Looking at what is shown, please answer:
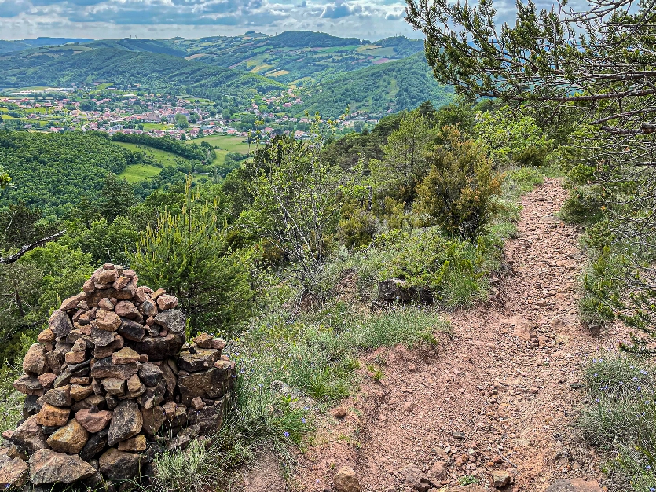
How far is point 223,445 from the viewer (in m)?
3.61

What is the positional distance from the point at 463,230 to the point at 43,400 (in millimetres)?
8452

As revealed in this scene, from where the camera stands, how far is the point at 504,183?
1424 centimetres

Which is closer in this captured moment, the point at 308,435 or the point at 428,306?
the point at 308,435

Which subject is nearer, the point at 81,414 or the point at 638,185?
the point at 81,414

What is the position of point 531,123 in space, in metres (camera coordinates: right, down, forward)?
(9.05, -5.46, 17.28)

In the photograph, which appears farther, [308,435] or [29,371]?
[308,435]

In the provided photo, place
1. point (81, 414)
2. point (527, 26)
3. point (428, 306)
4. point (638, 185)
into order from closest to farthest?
point (81, 414)
point (527, 26)
point (638, 185)
point (428, 306)

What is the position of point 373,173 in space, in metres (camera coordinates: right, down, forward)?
(2.53, -4.02, 21.56)

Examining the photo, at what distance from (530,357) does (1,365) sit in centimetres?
2007

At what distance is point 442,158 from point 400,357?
18.8 feet

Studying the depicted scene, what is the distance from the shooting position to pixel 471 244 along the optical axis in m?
9.00

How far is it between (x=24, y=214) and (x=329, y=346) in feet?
103

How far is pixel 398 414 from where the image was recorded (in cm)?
474

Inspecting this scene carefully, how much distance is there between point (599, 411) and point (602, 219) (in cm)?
617

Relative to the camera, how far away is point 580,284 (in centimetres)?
708

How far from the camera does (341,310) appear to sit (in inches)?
302

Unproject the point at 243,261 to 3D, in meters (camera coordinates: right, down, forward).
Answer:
(-2.07, 0.37, 9.52)

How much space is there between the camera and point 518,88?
4099 millimetres

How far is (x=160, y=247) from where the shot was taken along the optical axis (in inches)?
269

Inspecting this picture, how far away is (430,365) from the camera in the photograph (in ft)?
18.5

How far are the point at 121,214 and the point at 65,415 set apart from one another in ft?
123

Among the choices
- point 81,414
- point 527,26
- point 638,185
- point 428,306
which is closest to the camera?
point 81,414
